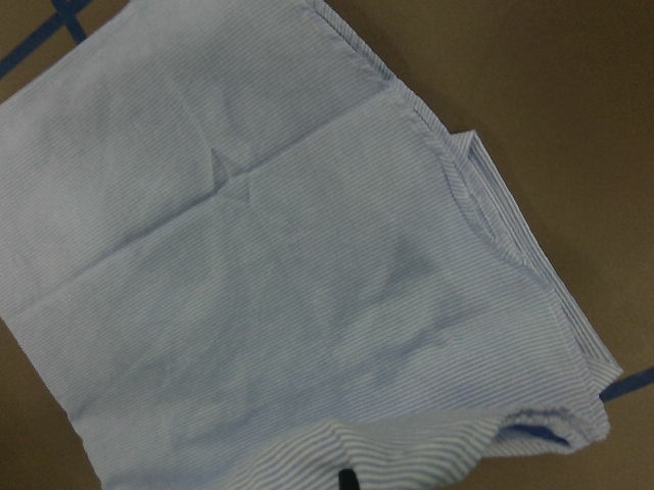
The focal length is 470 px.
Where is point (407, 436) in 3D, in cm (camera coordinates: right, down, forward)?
(2.7, 6.5, 16.0)

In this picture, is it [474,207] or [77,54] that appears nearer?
[474,207]

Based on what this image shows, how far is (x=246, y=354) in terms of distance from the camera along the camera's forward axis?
0.326 meters

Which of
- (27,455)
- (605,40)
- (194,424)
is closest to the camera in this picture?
(605,40)

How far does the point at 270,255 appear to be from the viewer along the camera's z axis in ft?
1.024

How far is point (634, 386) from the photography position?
29.2cm

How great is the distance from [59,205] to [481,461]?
0.340 meters

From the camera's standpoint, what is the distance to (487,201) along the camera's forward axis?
0.935 feet

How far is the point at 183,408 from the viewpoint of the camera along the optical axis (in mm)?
341

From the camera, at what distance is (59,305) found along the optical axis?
35.0 centimetres

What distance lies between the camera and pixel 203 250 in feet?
1.051

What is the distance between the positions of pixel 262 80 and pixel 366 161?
8.2 centimetres

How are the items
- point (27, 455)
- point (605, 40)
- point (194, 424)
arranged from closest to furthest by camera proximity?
point (605, 40)
point (194, 424)
point (27, 455)

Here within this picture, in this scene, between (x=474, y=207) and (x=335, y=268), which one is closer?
(x=474, y=207)

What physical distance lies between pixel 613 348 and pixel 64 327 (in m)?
0.378

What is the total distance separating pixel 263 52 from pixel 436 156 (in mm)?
123

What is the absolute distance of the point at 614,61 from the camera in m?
0.264

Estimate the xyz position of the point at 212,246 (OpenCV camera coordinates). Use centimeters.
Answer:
(-7.8, 0.2, 31.9)

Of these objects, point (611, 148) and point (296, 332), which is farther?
point (296, 332)

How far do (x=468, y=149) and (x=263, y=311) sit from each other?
0.168m

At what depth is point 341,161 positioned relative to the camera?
29.4cm

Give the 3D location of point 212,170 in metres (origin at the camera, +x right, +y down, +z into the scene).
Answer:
(-0.076, -0.048, 0.310)

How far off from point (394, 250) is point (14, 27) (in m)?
0.303
